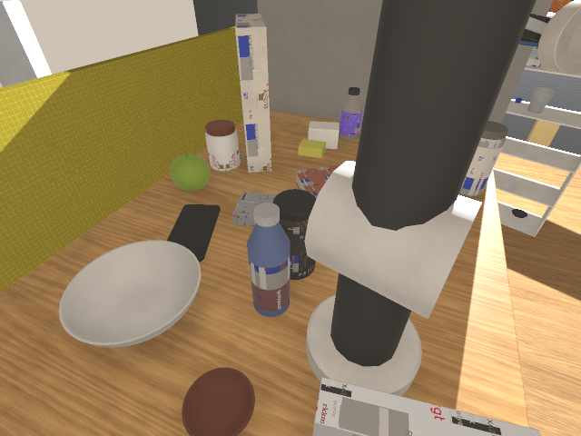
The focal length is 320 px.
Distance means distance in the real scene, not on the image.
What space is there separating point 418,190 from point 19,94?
598 mm

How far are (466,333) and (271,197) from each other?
1.301ft

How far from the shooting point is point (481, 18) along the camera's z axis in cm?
15.9

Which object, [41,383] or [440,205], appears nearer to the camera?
[440,205]

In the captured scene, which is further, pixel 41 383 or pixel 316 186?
pixel 316 186

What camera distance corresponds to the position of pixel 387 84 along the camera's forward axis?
197mm

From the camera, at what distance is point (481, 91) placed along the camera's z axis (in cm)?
18.2

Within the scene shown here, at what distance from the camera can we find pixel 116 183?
27.40 inches

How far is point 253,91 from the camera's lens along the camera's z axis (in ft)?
2.145

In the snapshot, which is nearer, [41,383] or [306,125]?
[41,383]

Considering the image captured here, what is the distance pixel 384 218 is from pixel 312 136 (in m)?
0.652

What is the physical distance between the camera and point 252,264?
39.8 cm

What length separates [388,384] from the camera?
347 mm

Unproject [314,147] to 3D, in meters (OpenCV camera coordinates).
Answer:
(0.062, -0.181, 0.820)

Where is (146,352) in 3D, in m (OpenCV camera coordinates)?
(-0.185, 0.174, 0.411)

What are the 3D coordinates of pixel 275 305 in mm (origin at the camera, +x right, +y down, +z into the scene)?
(-21, 120, 438)

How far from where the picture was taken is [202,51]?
2.770 feet

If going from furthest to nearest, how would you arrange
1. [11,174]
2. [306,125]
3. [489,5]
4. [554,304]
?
[554,304] → [306,125] → [11,174] → [489,5]

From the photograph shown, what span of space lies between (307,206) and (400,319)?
0.618ft

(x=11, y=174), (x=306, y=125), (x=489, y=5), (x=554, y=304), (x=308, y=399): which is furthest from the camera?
(x=554, y=304)

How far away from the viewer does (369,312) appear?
0.998 ft

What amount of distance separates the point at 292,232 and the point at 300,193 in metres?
0.062

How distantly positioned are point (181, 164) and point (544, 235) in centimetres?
206.2
